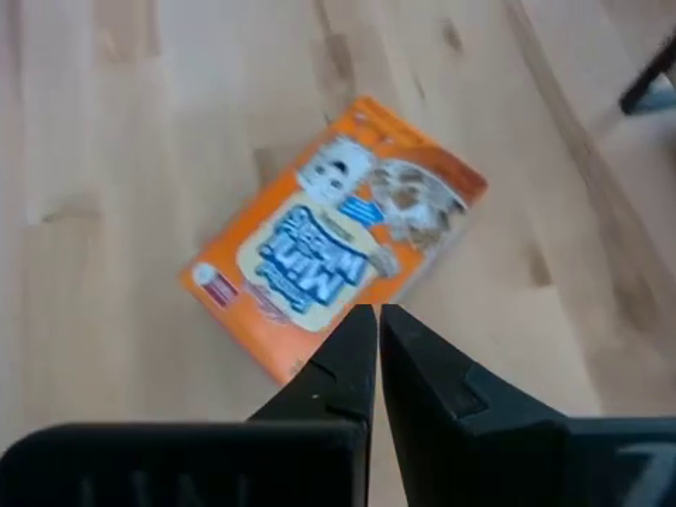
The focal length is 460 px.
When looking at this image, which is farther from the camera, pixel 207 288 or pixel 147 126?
pixel 147 126

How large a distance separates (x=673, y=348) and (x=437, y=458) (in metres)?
0.205

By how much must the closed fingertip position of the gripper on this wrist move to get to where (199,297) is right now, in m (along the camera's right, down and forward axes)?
(-0.067, 0.000, 0.078)

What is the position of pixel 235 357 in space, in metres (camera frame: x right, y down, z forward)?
(-0.049, 0.050, 0.223)

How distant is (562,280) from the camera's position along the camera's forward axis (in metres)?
0.224

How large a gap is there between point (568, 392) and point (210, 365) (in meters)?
0.167

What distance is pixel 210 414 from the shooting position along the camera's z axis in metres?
0.216

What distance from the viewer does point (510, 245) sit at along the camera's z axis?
0.230 metres

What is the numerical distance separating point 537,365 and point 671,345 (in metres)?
0.063

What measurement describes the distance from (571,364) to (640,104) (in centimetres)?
14.2

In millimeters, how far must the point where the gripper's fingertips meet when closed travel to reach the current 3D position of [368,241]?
83

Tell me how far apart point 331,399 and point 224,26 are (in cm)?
27.7

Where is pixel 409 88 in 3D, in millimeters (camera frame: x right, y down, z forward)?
(40, -94, 260)

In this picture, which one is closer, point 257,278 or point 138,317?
point 257,278

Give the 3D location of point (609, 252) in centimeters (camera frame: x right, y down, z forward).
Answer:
(13.4, 0.0, 22.6)

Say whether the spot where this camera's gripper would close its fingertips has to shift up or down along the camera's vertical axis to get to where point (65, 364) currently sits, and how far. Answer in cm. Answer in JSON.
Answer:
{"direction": "down", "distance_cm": 3.6}

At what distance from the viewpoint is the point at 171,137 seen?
0.853ft

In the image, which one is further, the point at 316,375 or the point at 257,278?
the point at 257,278

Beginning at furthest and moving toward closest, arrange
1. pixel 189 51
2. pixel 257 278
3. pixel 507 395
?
pixel 189 51 → pixel 257 278 → pixel 507 395

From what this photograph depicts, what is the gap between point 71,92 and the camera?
0.896ft

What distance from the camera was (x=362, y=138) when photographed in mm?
203

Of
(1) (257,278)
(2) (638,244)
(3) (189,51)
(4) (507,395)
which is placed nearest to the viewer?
(4) (507,395)

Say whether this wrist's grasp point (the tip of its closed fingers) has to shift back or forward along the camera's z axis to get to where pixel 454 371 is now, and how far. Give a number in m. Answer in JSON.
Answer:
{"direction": "back", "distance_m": 0.037}

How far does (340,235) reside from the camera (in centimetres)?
19.0

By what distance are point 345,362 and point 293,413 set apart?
0.017 meters

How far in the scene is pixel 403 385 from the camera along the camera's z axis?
8.1 cm

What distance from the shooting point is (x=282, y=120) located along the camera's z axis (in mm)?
259
